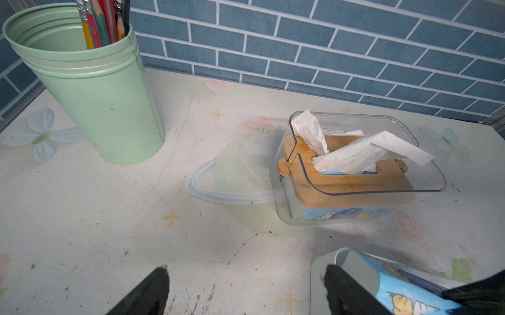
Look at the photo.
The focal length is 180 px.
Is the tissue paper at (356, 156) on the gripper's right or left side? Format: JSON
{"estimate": "right"}
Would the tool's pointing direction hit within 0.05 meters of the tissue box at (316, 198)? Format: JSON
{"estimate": false}
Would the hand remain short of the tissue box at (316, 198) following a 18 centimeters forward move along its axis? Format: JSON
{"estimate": false}
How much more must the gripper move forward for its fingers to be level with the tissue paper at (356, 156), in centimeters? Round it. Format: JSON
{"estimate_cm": 14}
